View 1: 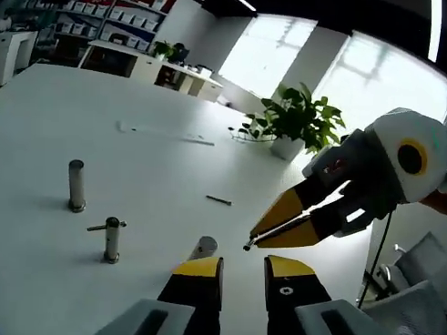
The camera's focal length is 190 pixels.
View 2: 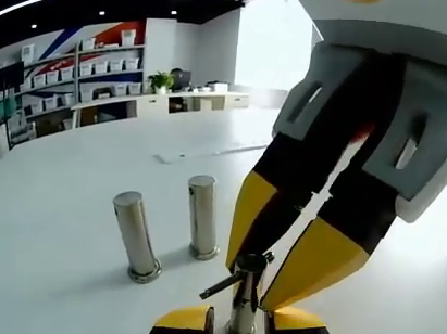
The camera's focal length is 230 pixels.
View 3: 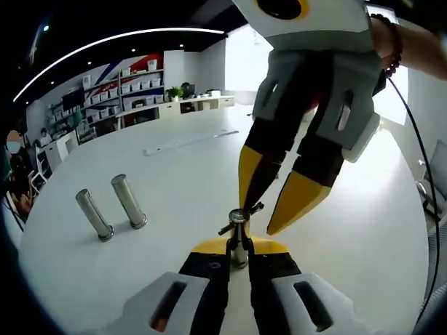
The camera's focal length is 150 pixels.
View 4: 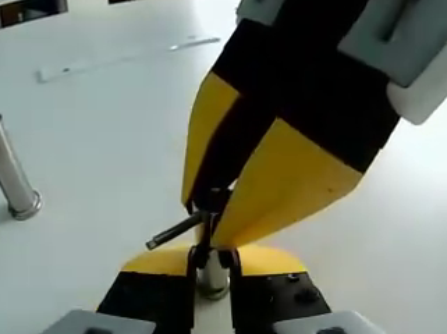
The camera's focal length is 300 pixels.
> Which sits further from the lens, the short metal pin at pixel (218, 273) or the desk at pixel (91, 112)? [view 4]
The desk
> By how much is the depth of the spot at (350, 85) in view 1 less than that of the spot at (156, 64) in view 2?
259.5 centimetres
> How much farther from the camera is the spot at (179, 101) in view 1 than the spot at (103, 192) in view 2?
59.0 centimetres
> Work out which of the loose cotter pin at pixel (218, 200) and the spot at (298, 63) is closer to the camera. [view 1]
The loose cotter pin at pixel (218, 200)
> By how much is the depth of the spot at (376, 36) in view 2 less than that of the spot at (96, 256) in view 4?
7.4 centimetres
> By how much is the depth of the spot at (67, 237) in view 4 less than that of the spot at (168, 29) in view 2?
442.4 centimetres
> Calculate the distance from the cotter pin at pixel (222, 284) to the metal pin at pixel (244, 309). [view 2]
2.4 centimetres
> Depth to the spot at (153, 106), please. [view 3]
244.3 centimetres
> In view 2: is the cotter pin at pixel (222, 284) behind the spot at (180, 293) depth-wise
No
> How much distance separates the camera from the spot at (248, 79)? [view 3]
323.0 centimetres
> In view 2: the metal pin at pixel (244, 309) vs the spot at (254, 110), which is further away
The spot at (254, 110)
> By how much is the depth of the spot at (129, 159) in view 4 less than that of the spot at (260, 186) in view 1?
30.4 centimetres
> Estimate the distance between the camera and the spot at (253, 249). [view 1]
29.5 centimetres
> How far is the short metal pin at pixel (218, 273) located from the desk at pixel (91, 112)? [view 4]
21.1 centimetres
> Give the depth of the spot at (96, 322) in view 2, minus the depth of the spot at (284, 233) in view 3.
-3.8 centimetres
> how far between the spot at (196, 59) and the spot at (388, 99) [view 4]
36.0 centimetres
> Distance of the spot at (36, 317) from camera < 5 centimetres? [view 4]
No
